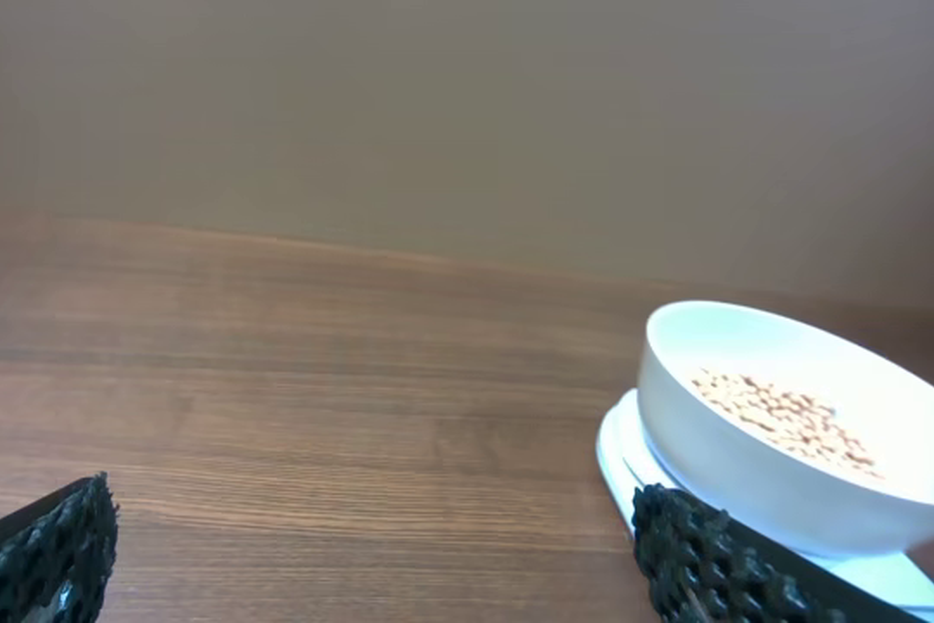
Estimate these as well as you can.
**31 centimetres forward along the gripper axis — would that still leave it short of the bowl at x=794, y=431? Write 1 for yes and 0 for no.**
0

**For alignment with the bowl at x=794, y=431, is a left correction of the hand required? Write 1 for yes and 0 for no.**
0

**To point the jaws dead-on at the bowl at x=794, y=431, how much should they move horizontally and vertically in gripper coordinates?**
24.9 centimetres to the right / 14.3 centimetres down

